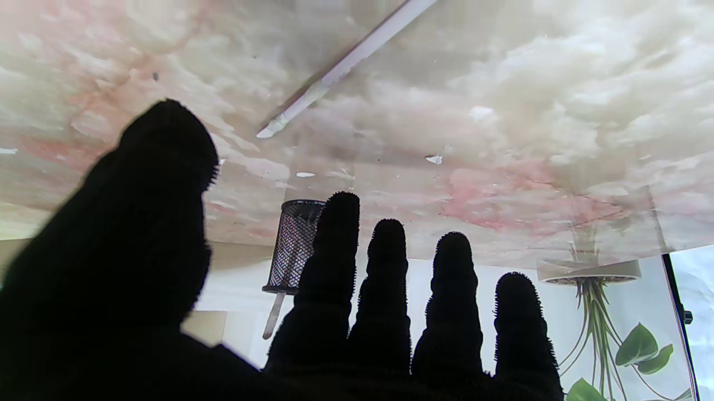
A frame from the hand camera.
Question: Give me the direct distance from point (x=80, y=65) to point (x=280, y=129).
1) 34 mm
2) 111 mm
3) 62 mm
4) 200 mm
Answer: 2

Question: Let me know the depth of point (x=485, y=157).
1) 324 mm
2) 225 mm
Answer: 2

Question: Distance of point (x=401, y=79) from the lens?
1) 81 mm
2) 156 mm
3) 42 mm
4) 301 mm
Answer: 2

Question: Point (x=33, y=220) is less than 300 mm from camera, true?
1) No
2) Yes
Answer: 1

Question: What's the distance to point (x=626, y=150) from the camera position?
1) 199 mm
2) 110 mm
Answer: 1

